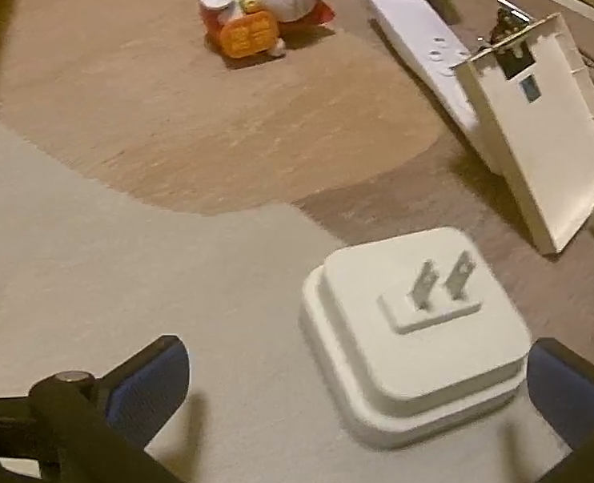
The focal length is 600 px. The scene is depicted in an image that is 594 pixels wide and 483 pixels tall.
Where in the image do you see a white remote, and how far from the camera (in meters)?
[424, 53], 0.292 meters

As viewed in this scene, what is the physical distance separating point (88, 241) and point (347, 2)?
0.755 feet

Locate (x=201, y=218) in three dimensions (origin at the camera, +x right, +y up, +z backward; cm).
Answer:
(-3.6, 0.9, -22.5)

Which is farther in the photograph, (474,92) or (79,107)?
(79,107)

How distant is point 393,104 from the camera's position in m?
0.286

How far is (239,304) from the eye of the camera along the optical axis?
0.666 feet

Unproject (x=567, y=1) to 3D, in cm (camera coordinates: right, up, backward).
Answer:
(20.9, 18.8, -40.7)

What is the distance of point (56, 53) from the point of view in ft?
0.928

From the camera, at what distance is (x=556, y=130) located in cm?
24.3

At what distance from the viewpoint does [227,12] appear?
0.923 feet

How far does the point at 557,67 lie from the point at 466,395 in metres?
0.167

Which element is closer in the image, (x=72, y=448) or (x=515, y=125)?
(x=72, y=448)

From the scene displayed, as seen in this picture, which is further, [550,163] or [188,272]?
[550,163]

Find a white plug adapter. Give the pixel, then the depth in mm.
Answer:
(416, 333), 171 mm

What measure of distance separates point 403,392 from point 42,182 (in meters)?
0.161

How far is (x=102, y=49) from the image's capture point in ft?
0.949

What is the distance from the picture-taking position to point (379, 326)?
17.1cm

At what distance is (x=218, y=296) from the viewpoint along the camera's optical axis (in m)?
0.204

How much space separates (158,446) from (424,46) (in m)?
0.233
